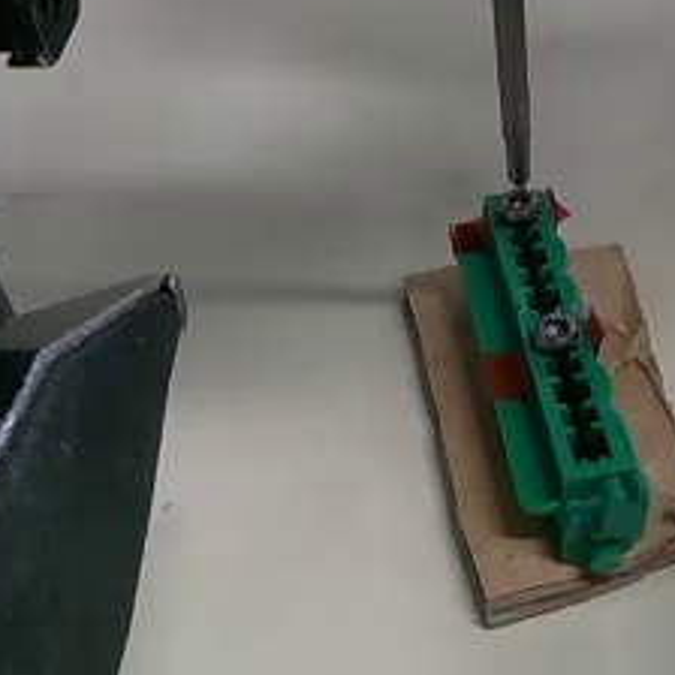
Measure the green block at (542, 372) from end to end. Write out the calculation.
Actual size: about 4.7 cm
Edge pixels: (485, 202), (609, 570)
Size in the image = sqrt((609 - 485)^2 + (570 - 202)^2) = 388 px
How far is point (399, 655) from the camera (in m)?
0.127
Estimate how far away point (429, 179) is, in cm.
17.6
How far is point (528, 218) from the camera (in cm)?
14.4
